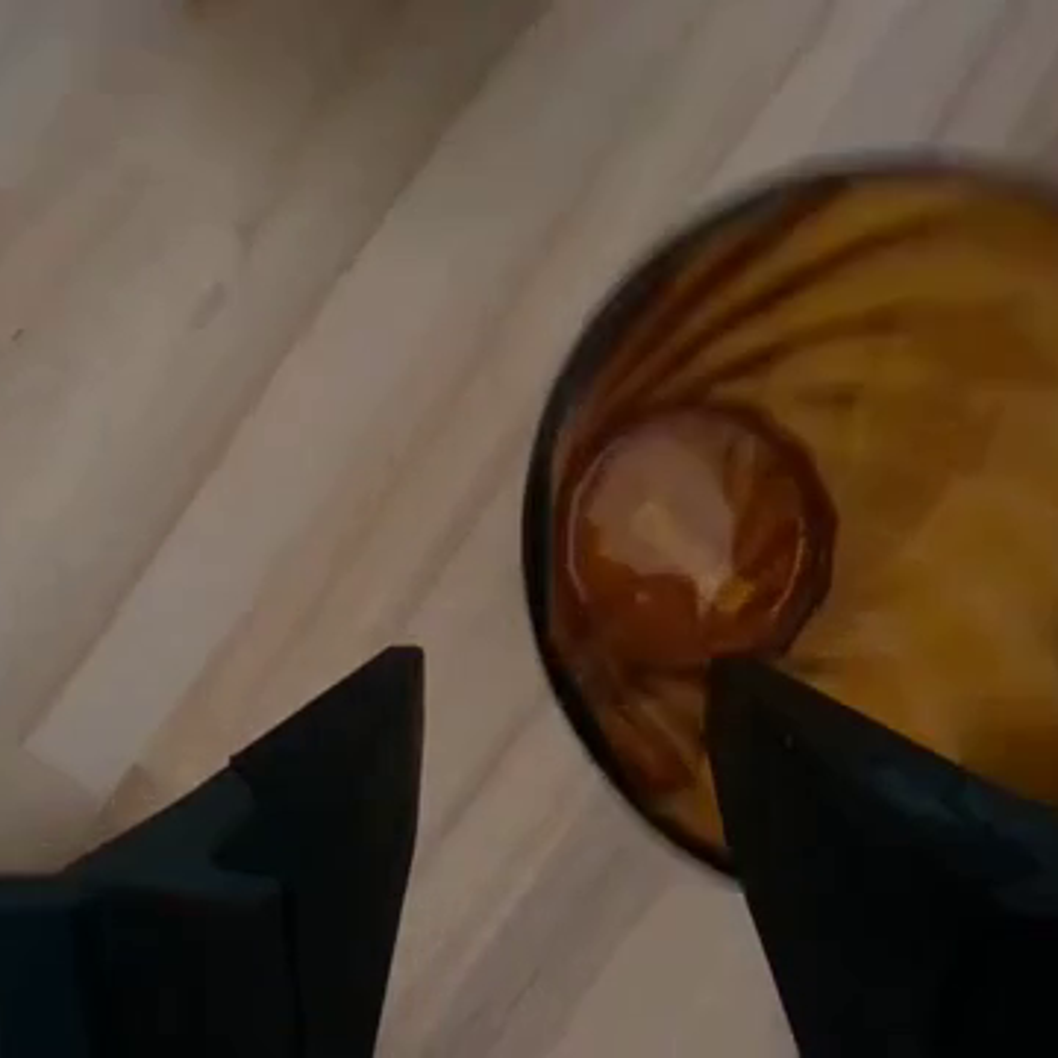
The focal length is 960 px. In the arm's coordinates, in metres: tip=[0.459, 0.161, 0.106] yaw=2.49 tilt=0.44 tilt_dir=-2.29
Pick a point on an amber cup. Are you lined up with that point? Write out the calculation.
Amber cup: pixel (894, 474)
Going straight down, the gripper lands at: (529, 664)
Gap right in the image ≈ 0.084 m
Gap up in the image ≈ 0.043 m
Image right, in the arm's axes = (cos(yaw), sin(yaw)) = (cos(2.49), sin(2.49)) = (-0.795, 0.606)
Image up, in the arm's axes = (-sin(yaw), cos(yaw)) = (-0.606, -0.795)
Move = gap right × image right + gap up × image up = 0.084 × (-0.795, 0.606) + 0.043 × (-0.606, -0.795) = (-0.093, 0.017) m
Goal = tip + move = (0.459, 0.161) + (-0.093, 0.017) = (0.366, 0.178) m
Distance to move = √((-0.093)² + 0.017²) = 0.095 m
Lined up (within 0.02 m)? 0.095 ≥ 0.02, so no
